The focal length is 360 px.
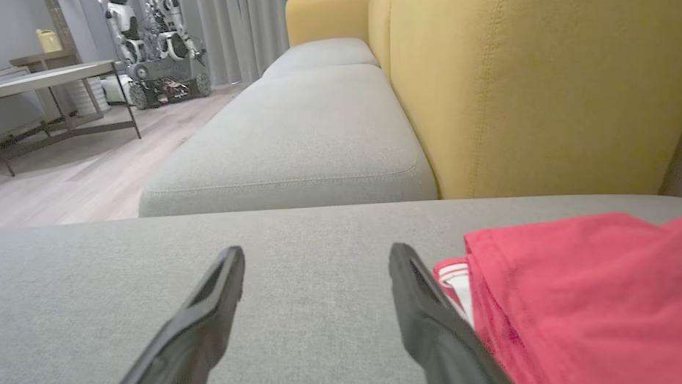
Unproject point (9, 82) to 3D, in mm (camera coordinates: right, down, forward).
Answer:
(-1776, -597, 1810)

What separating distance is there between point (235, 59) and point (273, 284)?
3.77 meters

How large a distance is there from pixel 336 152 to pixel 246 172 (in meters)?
0.17

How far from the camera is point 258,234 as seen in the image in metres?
0.39

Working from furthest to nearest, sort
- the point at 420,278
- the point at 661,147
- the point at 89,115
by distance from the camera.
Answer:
the point at 89,115 > the point at 661,147 > the point at 420,278

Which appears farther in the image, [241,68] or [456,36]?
[241,68]

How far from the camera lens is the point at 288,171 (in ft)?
2.10

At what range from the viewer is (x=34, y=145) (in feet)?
7.51

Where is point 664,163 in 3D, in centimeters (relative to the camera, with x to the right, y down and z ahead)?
(46.4, -4.0, 54.5)

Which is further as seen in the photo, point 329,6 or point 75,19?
point 75,19

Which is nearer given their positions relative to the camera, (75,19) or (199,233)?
(199,233)

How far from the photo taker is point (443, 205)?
0.43 metres

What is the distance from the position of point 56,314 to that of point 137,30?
12.353 feet

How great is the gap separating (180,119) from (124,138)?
1.396ft

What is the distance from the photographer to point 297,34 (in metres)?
2.82

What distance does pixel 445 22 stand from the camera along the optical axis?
62.8 centimetres

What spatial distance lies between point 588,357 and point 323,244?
238 mm

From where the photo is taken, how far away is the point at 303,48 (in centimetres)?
243.9

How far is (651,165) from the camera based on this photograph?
540mm

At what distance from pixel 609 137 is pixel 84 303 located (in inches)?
25.83

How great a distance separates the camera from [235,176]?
644 millimetres

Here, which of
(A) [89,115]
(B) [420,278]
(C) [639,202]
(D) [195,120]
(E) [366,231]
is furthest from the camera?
(A) [89,115]

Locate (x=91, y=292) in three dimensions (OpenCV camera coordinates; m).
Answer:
(-0.237, 0.095, 0.315)
